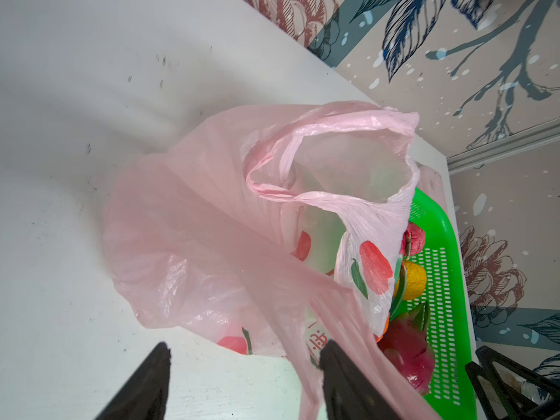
How much reach is still needed along the approach axis to get level with the dragon fruit at x=405, y=347? Report lengths in cm. A rough figure will do. Answer in JSON.

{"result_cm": 17}

Q: lateral offset of the dragon fruit at x=405, y=347 from the end effector's fingertips. Report lengths in cm. A rough figure will do. Answer in JSON. Positive means right.

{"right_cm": 24}

